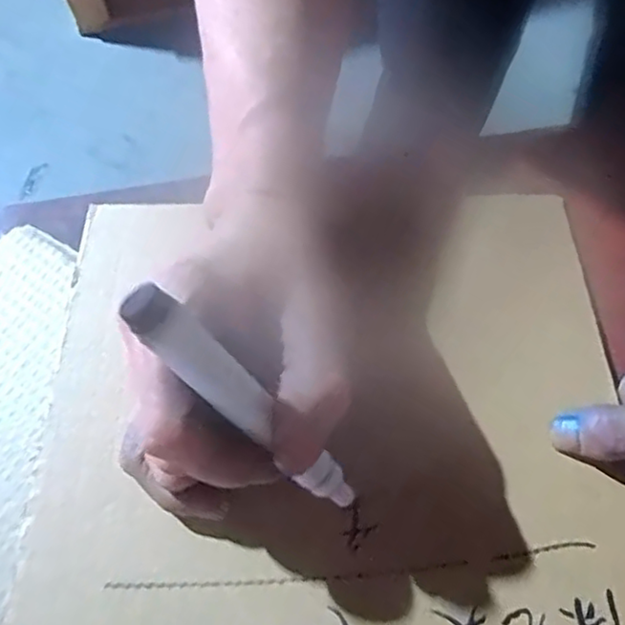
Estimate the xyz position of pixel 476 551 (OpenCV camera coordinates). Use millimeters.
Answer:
(63, 92, 252)

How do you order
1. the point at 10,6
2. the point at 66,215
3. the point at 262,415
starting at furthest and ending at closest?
the point at 10,6 → the point at 66,215 → the point at 262,415

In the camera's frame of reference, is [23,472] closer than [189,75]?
Yes

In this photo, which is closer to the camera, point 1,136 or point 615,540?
point 615,540

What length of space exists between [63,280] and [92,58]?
1303 mm

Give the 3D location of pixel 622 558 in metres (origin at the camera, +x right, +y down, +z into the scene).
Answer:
(0.119, 0.094, 0.249)

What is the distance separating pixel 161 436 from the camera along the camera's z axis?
206mm

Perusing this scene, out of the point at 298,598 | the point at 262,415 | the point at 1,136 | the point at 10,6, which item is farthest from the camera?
the point at 10,6

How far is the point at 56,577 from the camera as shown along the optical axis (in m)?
0.25

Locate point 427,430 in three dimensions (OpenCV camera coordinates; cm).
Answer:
(4.9, 4.9, 27.3)

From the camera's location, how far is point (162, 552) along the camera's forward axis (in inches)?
10.08

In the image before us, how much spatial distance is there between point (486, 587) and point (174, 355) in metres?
0.15

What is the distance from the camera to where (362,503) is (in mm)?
261

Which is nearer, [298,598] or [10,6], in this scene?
[298,598]

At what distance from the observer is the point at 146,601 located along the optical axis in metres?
0.25

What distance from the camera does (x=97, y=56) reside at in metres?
1.45

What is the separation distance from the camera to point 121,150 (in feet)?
4.22

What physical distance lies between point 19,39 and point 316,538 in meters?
1.54

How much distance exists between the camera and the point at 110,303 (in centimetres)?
31.1

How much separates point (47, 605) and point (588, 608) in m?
0.20

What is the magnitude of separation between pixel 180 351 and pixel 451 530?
5.21 inches

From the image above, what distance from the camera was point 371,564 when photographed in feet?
0.82

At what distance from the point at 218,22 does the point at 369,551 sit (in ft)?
0.80
